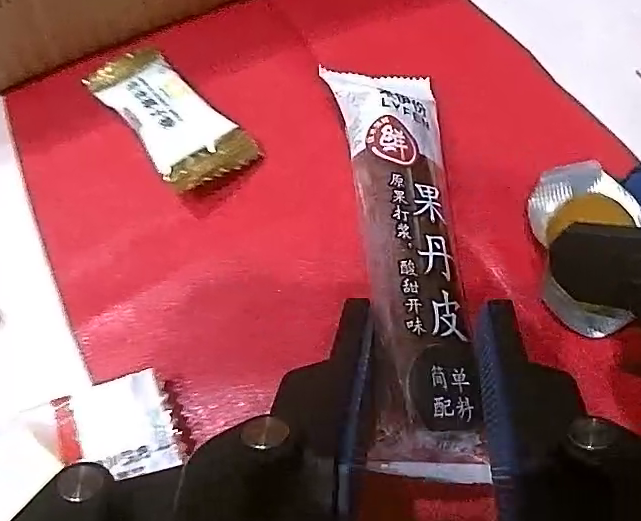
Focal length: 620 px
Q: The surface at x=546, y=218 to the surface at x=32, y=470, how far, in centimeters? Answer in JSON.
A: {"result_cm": 13.4}
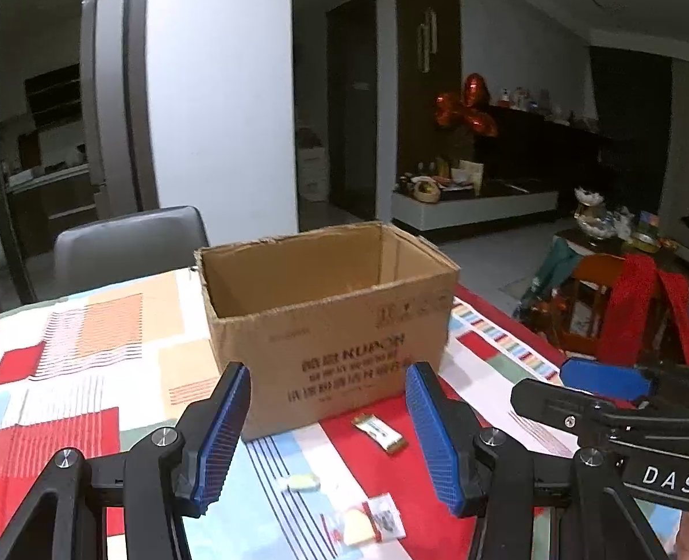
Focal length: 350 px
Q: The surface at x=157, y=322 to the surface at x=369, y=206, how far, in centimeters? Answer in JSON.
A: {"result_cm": 281.3}
